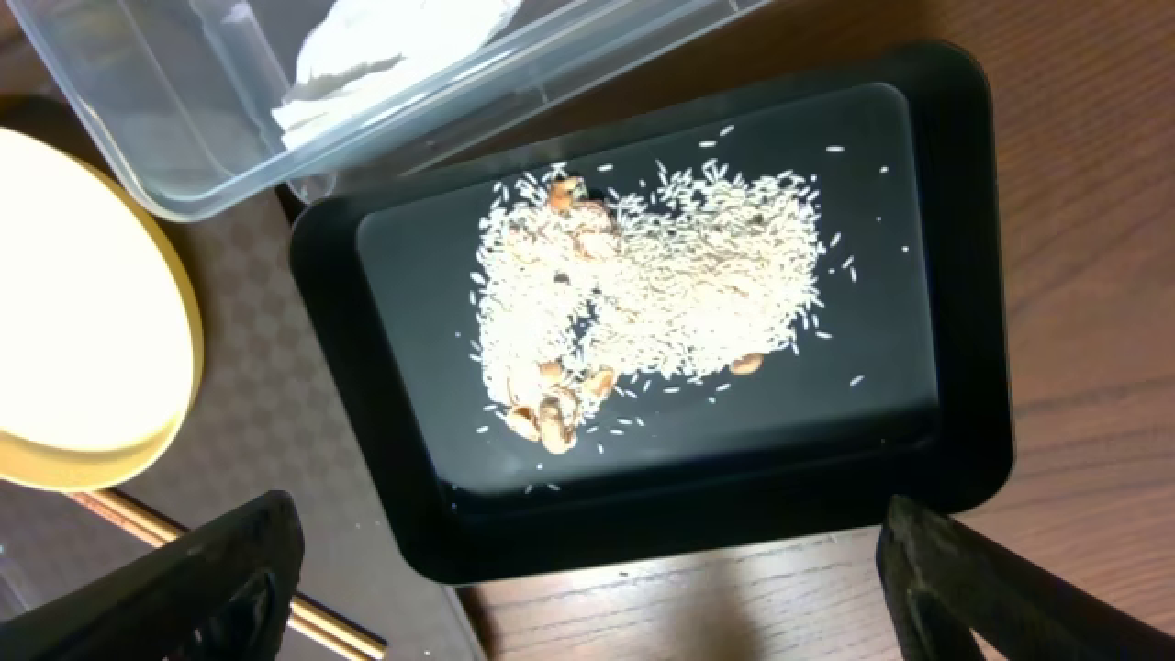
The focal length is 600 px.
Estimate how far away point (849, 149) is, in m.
0.25
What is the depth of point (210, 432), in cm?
31.9
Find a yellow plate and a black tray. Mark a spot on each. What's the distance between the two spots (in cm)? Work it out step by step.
Yellow plate: at (100, 313), depth ≈ 30.5 cm
Black tray: at (781, 461), depth ≈ 29.1 cm
Offset across the image ≈ 35.4 cm
Depth offset = 30.5 - 29.1 = 1.4 cm
Total distance = √(offset across the image² + depth offset²) = √(35.4² + 1.4²) = 35.4 cm
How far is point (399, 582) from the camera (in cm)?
33.6
